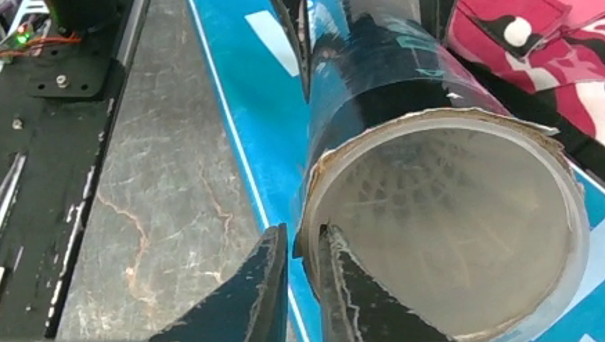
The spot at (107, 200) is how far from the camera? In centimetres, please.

47.6

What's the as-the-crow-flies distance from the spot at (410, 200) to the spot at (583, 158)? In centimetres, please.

30.9

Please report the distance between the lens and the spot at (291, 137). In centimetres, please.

47.7

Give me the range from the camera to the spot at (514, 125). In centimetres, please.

13.7

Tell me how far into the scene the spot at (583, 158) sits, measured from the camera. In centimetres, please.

42.2

